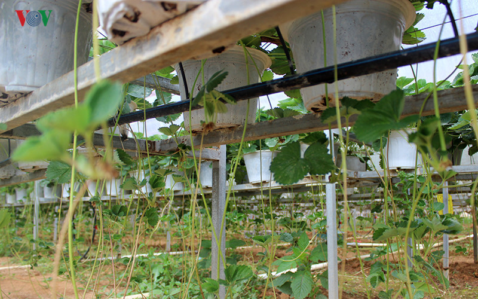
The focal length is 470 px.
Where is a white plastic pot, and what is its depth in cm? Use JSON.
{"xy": [230, 82], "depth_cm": 117.6}
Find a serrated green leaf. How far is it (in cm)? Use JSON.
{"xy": [383, 118], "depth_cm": 69.6}
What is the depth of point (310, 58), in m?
0.976
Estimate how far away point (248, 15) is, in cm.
60.2
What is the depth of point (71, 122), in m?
0.533
